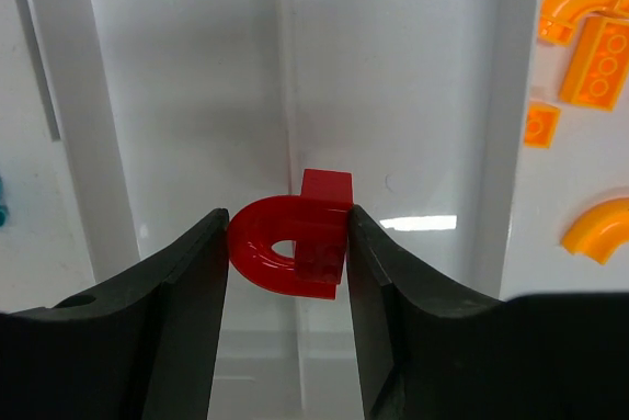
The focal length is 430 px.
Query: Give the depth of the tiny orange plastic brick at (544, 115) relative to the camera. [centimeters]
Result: From the lens, the tiny orange plastic brick at (544, 115) is about 16.5 cm away.
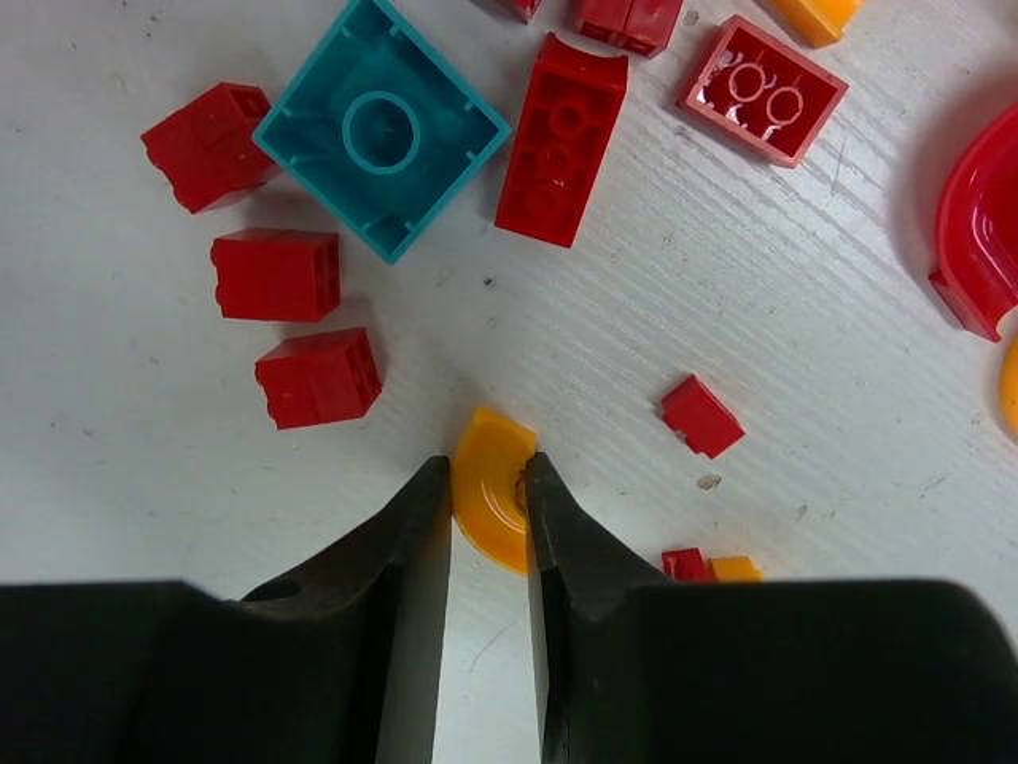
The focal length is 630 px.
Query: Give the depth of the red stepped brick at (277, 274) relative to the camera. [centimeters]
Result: From the lens, the red stepped brick at (277, 274) is about 12.2 cm away.
